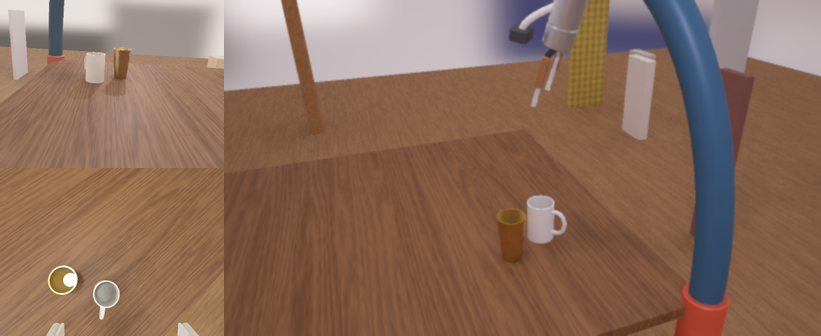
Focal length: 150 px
### What's the range from the camera to the mug at 105,295? Tell me briefly.
Roughly 46.6cm from the viewpoint.

### In three-dimensional space, how far apart are the cup at 62,280 and the mug at 105,295? Tell me briefly.
Roughly 13.9cm.

### Tell me how far it is between the spot at 164,293 and the spot at 217,187. Tell me briefly.
Estimated: 46.2cm.

